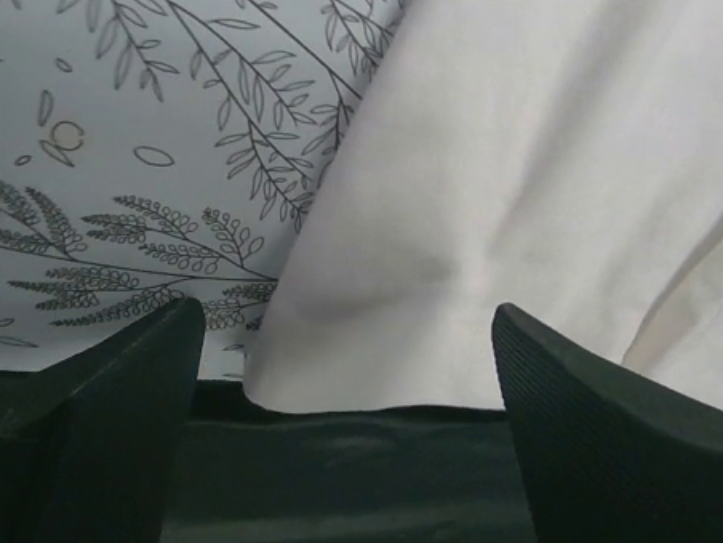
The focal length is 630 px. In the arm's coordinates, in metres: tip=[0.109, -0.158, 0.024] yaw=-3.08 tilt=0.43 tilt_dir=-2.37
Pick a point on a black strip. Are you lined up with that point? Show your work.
Black strip: at (360, 457)
Going straight down, the gripper lands at: (325, 281)
Error right in the picture ≈ 0.011 m
Error up in the picture ≈ -0.079 m
Picture right, in the arm's axes = (cos(yaw), sin(yaw)) = (cos(-3.08), sin(-3.08)) = (-0.998, -0.062)
Picture up, in the arm's axes = (-sin(yaw), cos(yaw)) = (0.062, -0.998)
Move = error right * picture right + error up * picture up = 0.011 * (-0.998, -0.062) + (-0.079) * (0.062, -0.998) = (-0.016, 0.078) m
Target = tip + move = (0.109, -0.158) + (-0.016, 0.078) = (0.093, -0.080) m
Length of the move = sqrt((-0.016)^2 + 0.078^2) = 0.080 m
Lined up (within 0.02 m)? 0.080 >= 0.02, so no
